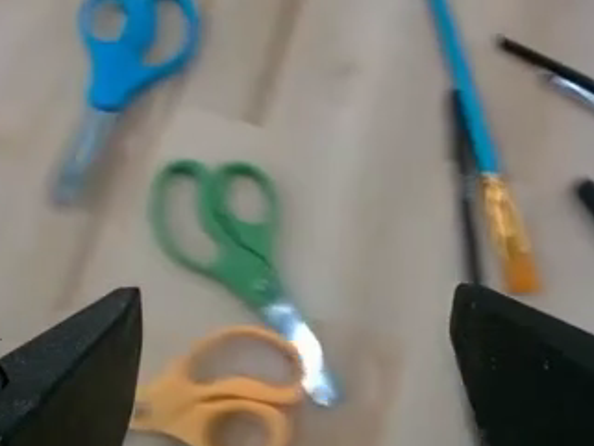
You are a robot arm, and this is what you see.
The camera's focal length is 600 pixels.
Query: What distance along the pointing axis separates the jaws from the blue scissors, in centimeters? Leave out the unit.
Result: 18.8
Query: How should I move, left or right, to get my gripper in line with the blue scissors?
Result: left
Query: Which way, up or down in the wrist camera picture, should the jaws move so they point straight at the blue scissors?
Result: up
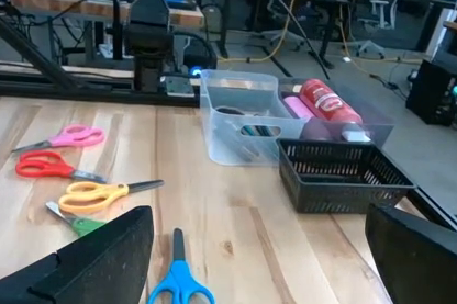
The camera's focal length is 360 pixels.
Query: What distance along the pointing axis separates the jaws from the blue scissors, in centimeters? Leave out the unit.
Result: 16.4
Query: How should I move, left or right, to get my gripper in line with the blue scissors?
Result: left
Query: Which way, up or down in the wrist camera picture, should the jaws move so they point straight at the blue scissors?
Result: down
